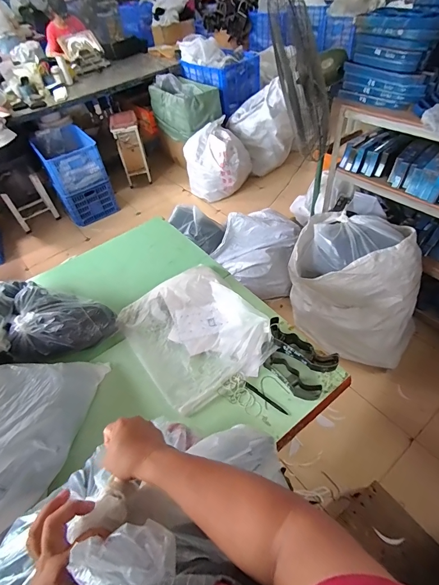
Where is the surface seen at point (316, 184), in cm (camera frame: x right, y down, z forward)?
(62.4, -69.2, 205.6)

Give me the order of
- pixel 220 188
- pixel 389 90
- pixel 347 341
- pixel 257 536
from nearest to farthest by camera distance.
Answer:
pixel 257 536 → pixel 389 90 → pixel 347 341 → pixel 220 188

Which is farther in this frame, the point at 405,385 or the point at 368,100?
the point at 405,385

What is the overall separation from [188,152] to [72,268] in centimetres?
178.6

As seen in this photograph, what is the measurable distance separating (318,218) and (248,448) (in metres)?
1.450

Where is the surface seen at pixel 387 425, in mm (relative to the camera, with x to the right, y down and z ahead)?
(779, 617, 1486)

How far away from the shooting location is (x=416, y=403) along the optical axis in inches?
59.43

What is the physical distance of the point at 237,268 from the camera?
195.1 cm

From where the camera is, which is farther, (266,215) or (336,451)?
(266,215)

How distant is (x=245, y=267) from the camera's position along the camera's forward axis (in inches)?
76.65

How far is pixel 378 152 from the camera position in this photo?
144.7 centimetres

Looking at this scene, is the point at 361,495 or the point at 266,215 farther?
the point at 266,215

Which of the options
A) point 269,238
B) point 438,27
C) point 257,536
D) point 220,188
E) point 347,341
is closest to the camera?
point 257,536

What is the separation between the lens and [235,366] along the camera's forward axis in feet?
2.931

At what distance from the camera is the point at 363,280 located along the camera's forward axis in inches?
56.46

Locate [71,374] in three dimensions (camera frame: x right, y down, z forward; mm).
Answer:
(-388, 214, 839)

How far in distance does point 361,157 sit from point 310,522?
1.585 metres

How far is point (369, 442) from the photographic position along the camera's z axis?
1.457m

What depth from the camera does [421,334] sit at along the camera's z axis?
1.694 metres

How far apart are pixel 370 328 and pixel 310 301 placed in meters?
0.313

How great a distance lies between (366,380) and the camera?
5.284 feet

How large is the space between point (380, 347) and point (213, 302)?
0.980m

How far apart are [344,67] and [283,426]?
1468mm
